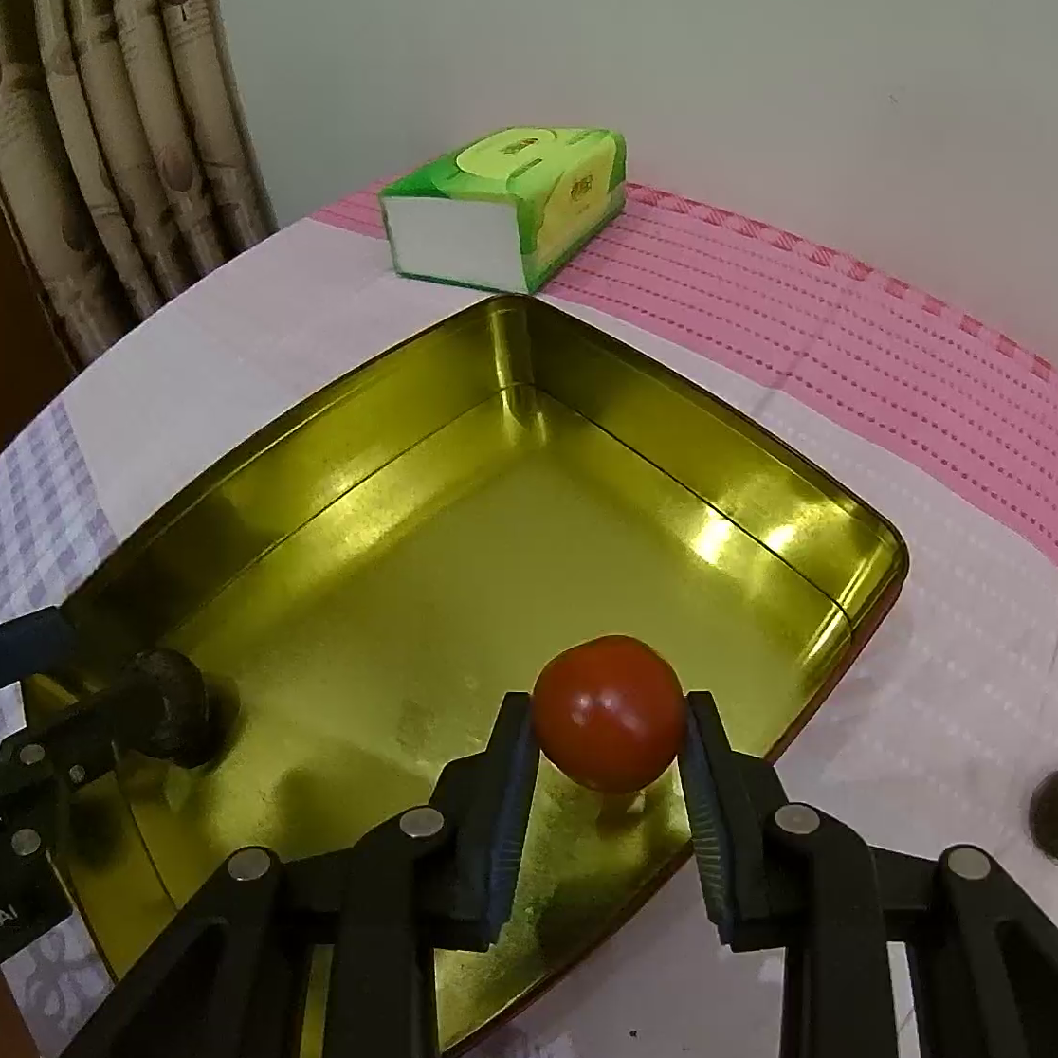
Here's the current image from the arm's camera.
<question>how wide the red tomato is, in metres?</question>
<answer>About 0.030 m</answer>
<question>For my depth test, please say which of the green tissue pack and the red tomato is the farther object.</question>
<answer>The green tissue pack</answer>
